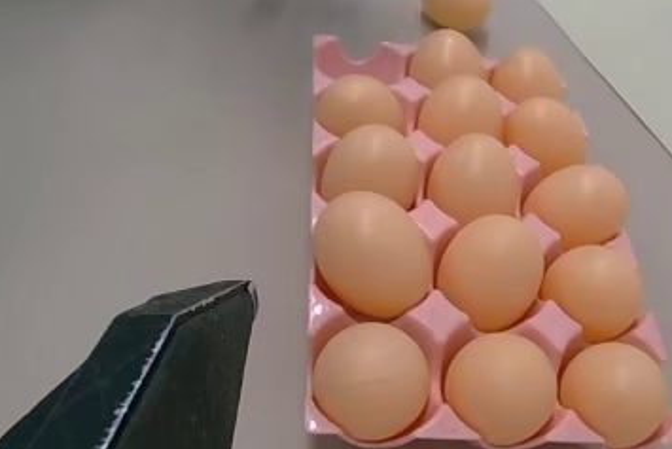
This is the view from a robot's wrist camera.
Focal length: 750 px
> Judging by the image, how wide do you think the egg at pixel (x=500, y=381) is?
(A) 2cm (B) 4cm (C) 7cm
(B)
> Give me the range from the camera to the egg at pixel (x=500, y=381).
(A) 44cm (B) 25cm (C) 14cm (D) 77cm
(B)
